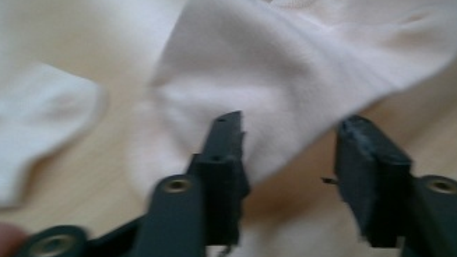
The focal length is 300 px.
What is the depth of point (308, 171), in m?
0.140
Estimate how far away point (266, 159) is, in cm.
11.1
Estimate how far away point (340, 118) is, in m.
0.102
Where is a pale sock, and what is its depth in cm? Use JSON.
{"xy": [294, 59], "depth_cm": 11.9}
